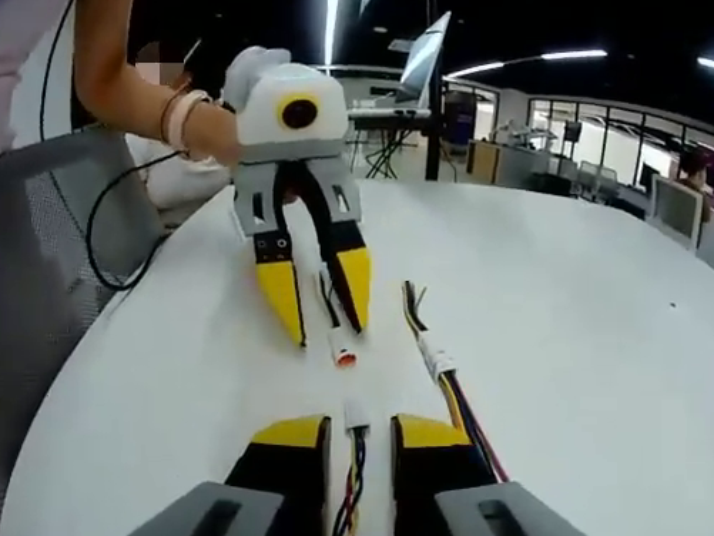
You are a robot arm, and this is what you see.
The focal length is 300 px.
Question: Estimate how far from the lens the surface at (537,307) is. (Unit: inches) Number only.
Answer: 8

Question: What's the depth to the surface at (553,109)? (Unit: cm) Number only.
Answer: 468

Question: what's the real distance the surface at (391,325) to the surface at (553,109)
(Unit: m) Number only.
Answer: 6.96

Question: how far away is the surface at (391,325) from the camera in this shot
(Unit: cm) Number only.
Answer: 19

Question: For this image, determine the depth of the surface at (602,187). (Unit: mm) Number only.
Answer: 3624

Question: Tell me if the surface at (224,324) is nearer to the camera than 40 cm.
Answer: yes

